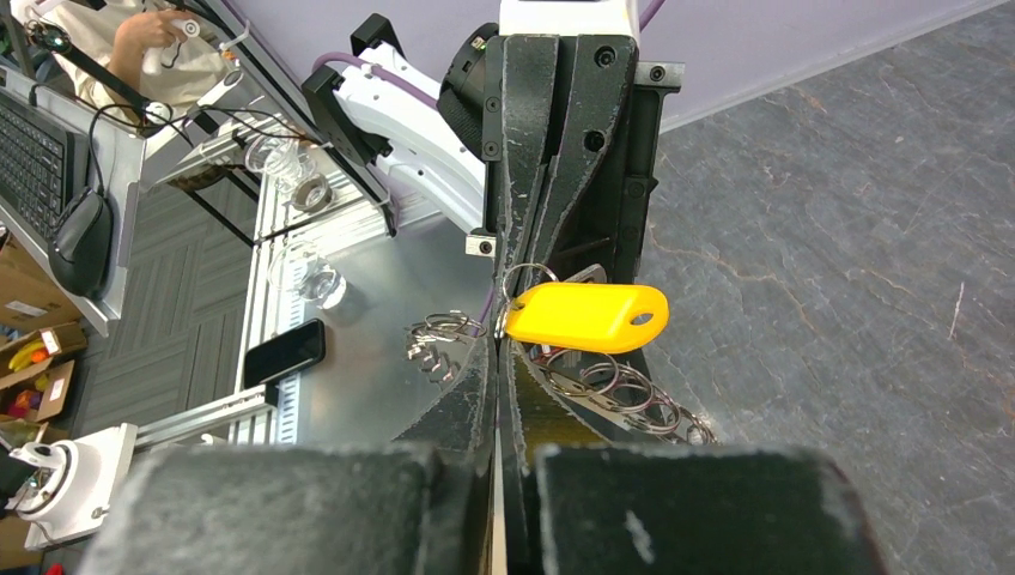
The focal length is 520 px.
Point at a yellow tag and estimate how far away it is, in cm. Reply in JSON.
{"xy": [603, 318], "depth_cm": 12.6}
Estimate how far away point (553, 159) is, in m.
0.18
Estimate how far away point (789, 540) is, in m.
0.03
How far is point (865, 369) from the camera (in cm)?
52.5
